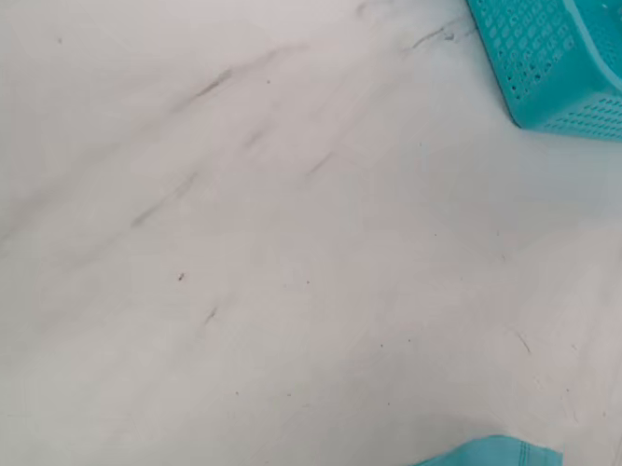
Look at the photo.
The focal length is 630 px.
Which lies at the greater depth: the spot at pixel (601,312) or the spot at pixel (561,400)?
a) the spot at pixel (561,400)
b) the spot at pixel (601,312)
b
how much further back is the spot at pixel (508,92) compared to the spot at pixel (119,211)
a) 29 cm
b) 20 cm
b
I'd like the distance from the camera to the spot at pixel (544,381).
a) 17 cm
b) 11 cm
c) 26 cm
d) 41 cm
d
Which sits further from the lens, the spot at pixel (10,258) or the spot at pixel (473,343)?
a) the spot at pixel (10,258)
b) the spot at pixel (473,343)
b
